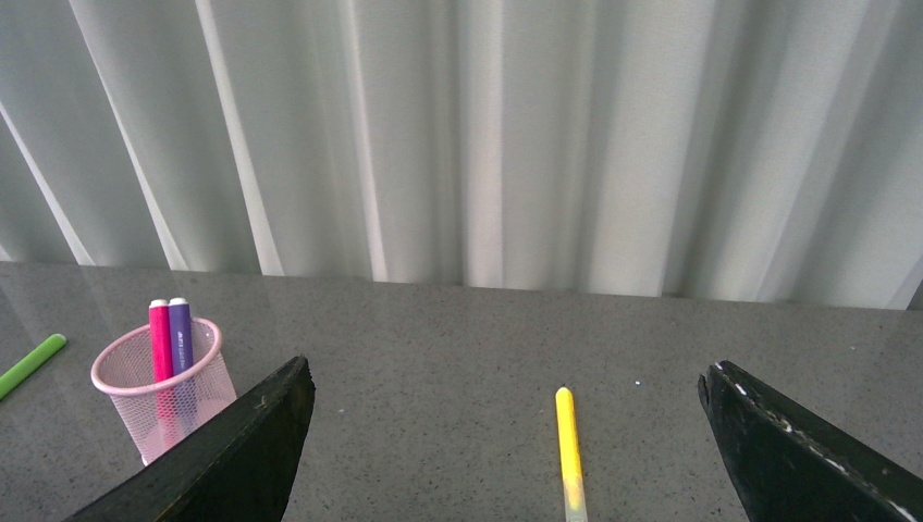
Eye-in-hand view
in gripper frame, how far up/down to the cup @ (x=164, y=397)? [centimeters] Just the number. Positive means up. -18.7
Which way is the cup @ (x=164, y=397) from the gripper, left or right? left
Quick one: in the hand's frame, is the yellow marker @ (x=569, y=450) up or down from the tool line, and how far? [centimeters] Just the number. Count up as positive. -25.9
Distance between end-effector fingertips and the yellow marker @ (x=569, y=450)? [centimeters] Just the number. 33.4
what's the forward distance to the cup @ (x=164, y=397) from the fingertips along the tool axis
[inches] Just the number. 7.0
